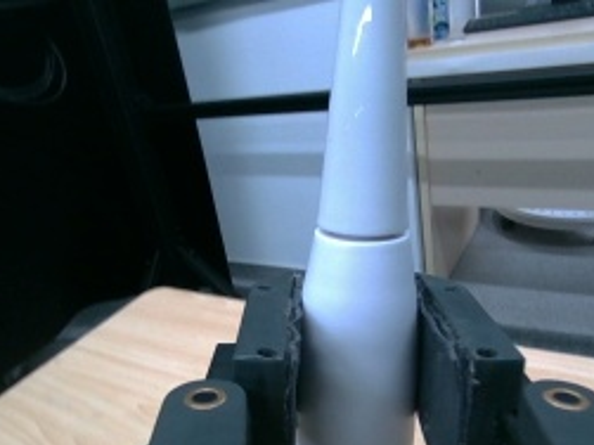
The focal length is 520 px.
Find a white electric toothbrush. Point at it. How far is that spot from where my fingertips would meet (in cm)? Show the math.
Where the fingertips would meet: at (349, 313), depth ~ 11.2 cm
White electric toothbrush: at (356, 377), depth ~ 9.2 cm
Forward = object depth - fingertip depth = 9.2 - 11.2 = -2.0 cm
Right of the fingertips ~ 0.0 cm
Down from the fingertips ~ 1.0 cm
Distance = sqrt(forward**2 + right**2 + down**2) = sqrt((-2.0)**2 + 0.0**2 + 1.0**2) = 2.2 cm
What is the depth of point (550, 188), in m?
1.262
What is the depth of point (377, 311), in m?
0.089
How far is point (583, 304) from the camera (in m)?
1.419
